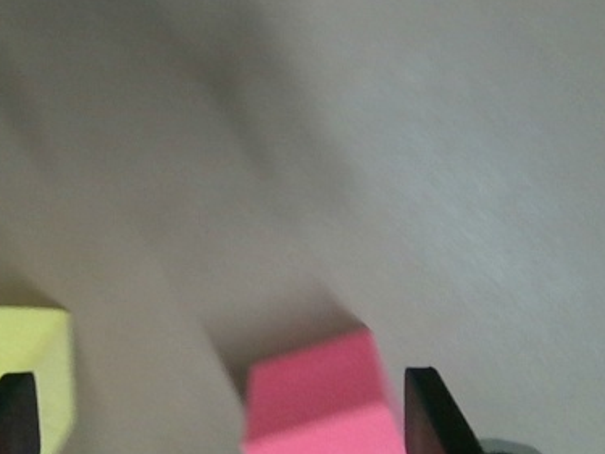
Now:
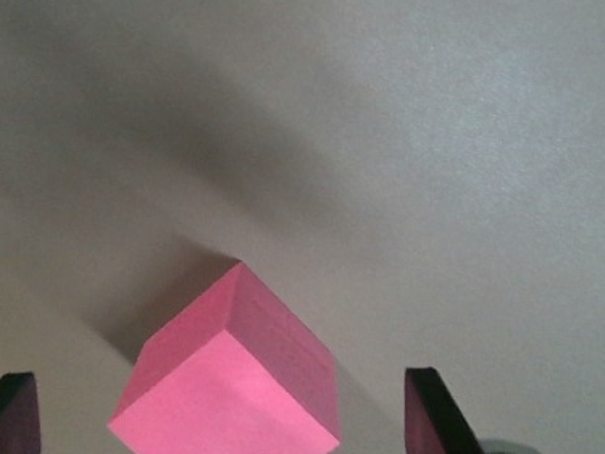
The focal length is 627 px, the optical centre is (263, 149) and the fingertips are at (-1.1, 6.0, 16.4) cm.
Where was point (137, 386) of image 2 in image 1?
[273, 418]
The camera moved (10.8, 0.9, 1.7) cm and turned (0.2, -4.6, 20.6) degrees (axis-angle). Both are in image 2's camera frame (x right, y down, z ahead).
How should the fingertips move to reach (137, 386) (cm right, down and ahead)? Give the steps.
Match in image 1: (273, 418)
Lens distortion: small
With the camera's turn undone = (273, 418) rotated by (-0.2, 4.6, -20.6) degrees = (418, 393)
Disparity in x = 418 - 137 = 281 px
Pixels from centre = 418 - 263 = 155 px
Depth = (focal length * move right - pixels from centre * move ahead) / disparity = (627 * 10.8 - 155 * 1.7) / 281 = (6771.6 - 263.5) / 281 = 6508.1 / 281 = 23.2 cm
Right of the camera = (x - centre x) * depth / focal length = (137 - 263) * 23.2 / 627 = -4.7 cm
Down from the camera = (y - centre y) * depth / focal length = (386 - 149) * 23.2 / 627 = 8.8 cm
Offset = (right, down, depth) - fingertips = (-4.7, 8.8, 23.2) - (-1.1, 6.0, 16.4) = (-3.6, 2.8, 6.8) cm
Between the fingers? no
